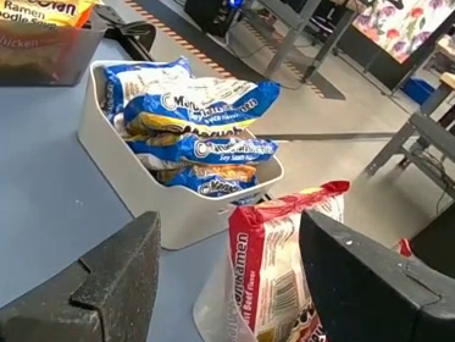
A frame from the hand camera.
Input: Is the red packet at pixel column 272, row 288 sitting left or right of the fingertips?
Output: right
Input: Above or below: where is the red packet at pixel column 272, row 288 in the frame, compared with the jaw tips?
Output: below
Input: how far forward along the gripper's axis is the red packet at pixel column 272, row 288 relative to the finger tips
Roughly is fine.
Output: roughly 135 mm
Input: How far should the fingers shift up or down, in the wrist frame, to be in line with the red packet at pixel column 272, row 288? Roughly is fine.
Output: 125 mm down
